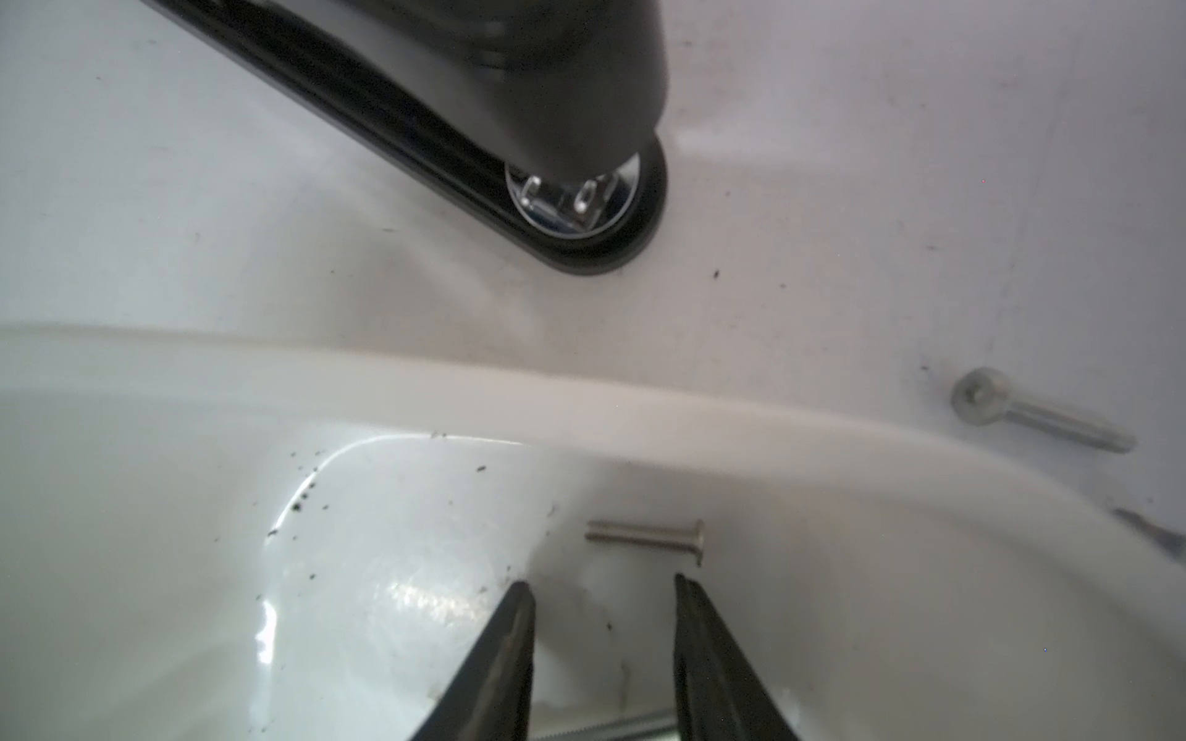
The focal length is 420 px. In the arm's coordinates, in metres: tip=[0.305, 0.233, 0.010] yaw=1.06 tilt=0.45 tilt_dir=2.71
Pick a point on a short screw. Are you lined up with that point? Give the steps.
Short screw: at (645, 531)
Going straight down, the gripper lands at: (595, 600)
Error right in the image ≈ 0.012 m
Error up in the image ≈ 0.016 m
Image right, in the arm's axes = (cos(yaw), sin(yaw)) = (cos(1.06), sin(1.06)) = (0.489, 0.872)
Image up, in the arm's axes = (-sin(yaw), cos(yaw)) = (-0.872, 0.489)
Move = error right × image right + error up × image up = 0.012 × (0.489, 0.872) + 0.016 × (-0.872, 0.489) = (-0.008, 0.018) m
Goal = tip + move = (0.305, 0.233) + (-0.008, 0.018) = (0.297, 0.251) m
Length of the move = √((-0.008)² + 0.018²) = 0.01970 m
Lined up (within 0.02 m)? 0.01970 < 0.02, so yes
